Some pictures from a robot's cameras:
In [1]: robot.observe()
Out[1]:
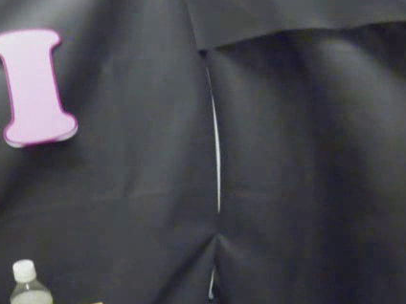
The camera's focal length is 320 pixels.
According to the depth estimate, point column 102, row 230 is 0.700 metres from the camera.
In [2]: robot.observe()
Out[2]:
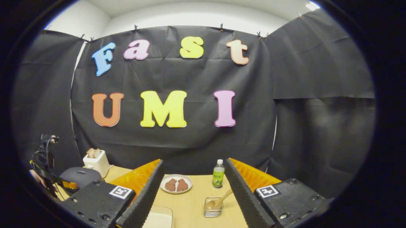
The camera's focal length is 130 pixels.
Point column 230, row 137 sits 0.958 metres from the camera.
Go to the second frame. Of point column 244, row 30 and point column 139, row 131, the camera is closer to point column 139, row 131.
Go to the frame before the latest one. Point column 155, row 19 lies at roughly 0.844 metres from the camera.
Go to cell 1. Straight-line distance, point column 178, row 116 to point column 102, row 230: 0.399 metres.
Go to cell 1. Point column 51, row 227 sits 0.624 metres from the camera.
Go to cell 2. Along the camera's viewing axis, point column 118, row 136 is 0.791 metres out.
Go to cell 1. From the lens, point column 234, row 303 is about 0.843 metres away.
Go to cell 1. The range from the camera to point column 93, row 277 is 0.680 metres.
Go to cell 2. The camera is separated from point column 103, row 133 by 0.738 metres.
